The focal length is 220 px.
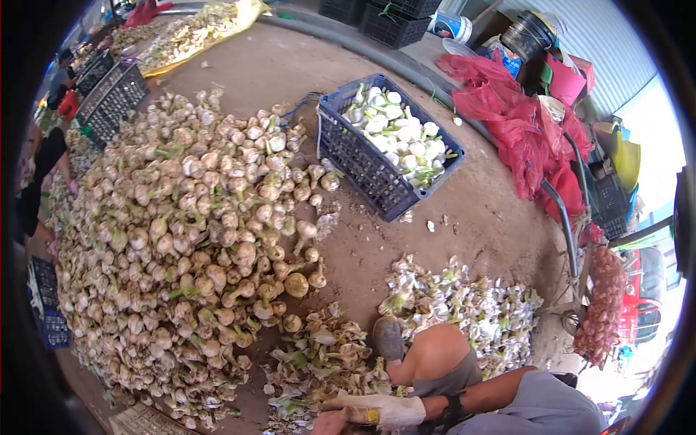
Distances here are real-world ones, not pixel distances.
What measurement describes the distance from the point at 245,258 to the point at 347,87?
60.1 centimetres

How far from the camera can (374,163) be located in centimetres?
64.1

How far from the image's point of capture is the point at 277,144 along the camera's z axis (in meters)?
0.687

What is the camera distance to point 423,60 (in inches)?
41.48

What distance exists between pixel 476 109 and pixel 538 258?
0.916 metres

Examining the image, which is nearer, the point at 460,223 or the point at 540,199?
the point at 460,223

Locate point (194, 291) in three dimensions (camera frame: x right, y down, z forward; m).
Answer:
(-0.396, 0.170, 0.437)

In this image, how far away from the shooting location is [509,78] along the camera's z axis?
1067 mm

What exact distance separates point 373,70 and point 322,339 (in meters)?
1.284

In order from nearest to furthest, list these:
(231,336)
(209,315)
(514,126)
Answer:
(209,315)
(231,336)
(514,126)

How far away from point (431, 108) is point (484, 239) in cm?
74.3

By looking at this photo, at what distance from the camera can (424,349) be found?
1.005ft

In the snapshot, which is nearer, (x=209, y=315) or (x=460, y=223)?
(x=209, y=315)

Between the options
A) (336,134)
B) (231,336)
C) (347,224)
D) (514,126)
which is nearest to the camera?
(231,336)

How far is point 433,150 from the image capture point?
0.645 m

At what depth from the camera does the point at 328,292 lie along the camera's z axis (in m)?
0.697

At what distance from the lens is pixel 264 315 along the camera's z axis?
568 millimetres

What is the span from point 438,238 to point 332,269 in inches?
16.82

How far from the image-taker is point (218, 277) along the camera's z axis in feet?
1.631

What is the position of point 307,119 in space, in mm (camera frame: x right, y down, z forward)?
(-192, -443, 862)

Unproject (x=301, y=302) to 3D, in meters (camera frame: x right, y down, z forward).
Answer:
(-0.163, 0.252, 0.667)

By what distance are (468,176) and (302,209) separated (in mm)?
797

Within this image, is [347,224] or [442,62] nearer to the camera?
[347,224]
